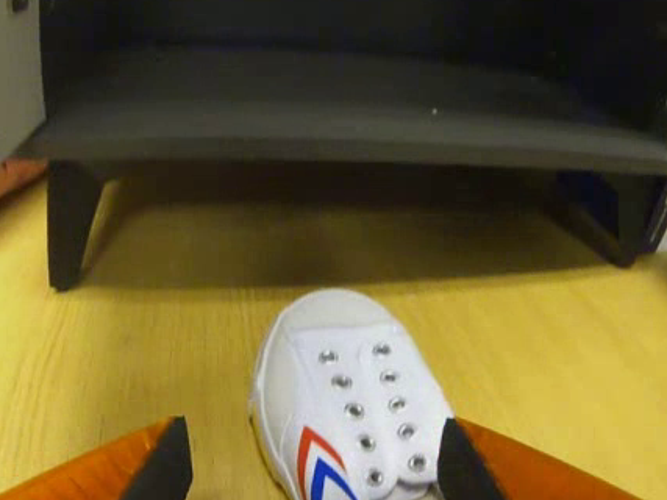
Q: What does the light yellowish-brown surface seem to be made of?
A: It seems to be made of wood or a wood-look laminate.
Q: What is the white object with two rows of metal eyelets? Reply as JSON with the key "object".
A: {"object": "shoe"}
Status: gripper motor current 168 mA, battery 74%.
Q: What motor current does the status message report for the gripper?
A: 168 mA
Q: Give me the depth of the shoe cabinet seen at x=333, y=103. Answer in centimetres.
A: 31.4
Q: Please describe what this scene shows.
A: A white sneaker sits on a light wood-look surface, in front of a dark shelf unit raised on short legs. The tips of an orange and black gripper reach in from the bottom corners. The space under the shelf is in shadow.
